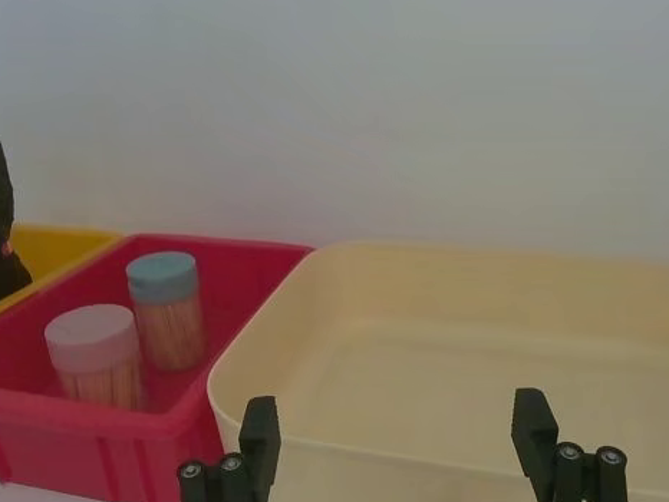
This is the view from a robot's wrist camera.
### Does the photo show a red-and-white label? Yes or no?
No.

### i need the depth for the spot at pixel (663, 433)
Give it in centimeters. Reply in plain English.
That's 36.0 centimeters.

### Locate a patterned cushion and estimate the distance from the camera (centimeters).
This image doesn't seem to have a patterned cushion in it.

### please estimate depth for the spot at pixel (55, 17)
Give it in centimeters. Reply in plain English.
Somewhere near 55.1 centimeters.

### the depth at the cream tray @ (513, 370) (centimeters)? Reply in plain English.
Roughly 42.8 centimeters.

